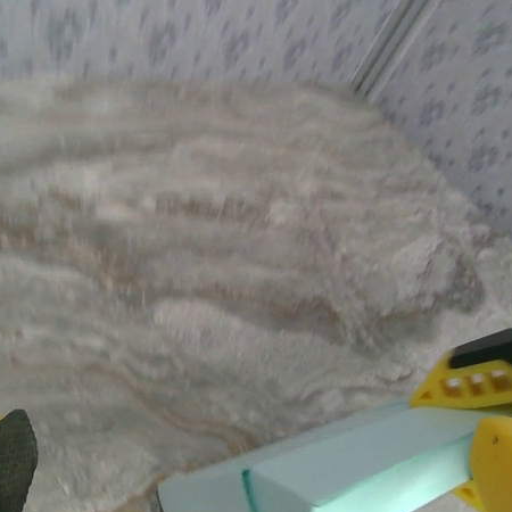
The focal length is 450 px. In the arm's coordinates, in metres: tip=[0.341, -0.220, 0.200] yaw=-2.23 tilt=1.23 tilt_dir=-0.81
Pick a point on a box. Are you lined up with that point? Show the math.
Box: at (362, 467)
Spot straight below the gripper: below the image
Offset right in the image ≈ 0.070 m
Offset up in the image ≈ 0.024 m
Image right, in the arm's axes = (cos(yaw), sin(yaw)) = (cos(-2.23), sin(-2.23)) = (-0.612, -0.790)
Image up, in the arm's axes = (-sin(yaw), cos(yaw)) = (0.790, -0.612)
Move = offset right × image right + offset up × image up = 0.070 × (-0.612, -0.790) + 0.024 × (0.790, -0.612) = (-0.024, -0.070) m
New position = tip + move = (0.341, -0.220) + (-0.024, -0.070) = (0.317, -0.290) m
Length of the move = √((-0.024)² + (-0.070)²) = 0.074 m
Lined up (within 0.02 m)? 0.074 ≥ 0.02, so no
